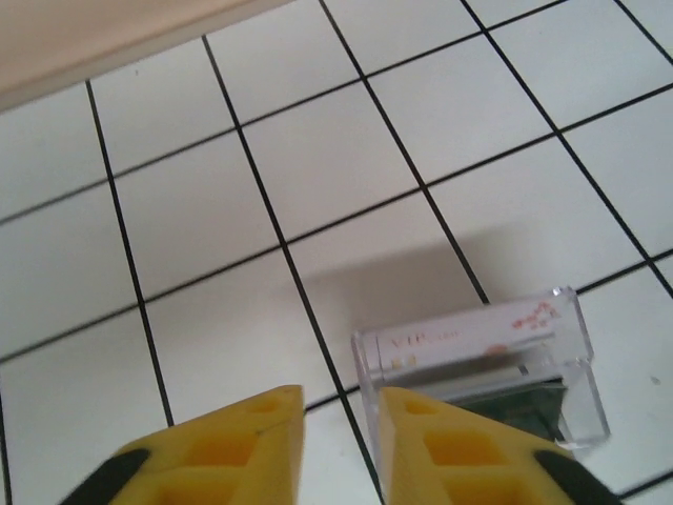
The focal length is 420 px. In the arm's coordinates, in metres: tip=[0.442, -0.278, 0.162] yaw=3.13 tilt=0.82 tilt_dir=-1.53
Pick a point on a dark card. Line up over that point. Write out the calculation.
Dark card: at (521, 398)
Where the gripper would land: (355, 409)
Gap right in the picture: about 0.077 m
Gap up in the picture: about 0.005 m
Picture right, in the arm's axes = (cos(yaw), sin(yaw)) = (cos(3.13), sin(3.13)) = (-1.000, 0.012)
Picture up, in the arm's axes = (-sin(yaw), cos(yaw)) = (-0.012, -1.000)
Move = gap right * picture right + gap up * picture up = 0.077 * (-1.000, 0.012) + 0.005 * (-0.012, -1.000) = (-0.077, -0.004) m
New position = tip + move = (0.442, -0.278) + (-0.077, -0.004) = (0.365, -0.282) m
Length of the move = sqrt((-0.077)^2 + (-0.004)^2) = 0.077 m
Lined up already (within 0.02 m)? 0.077 >= 0.02, so no
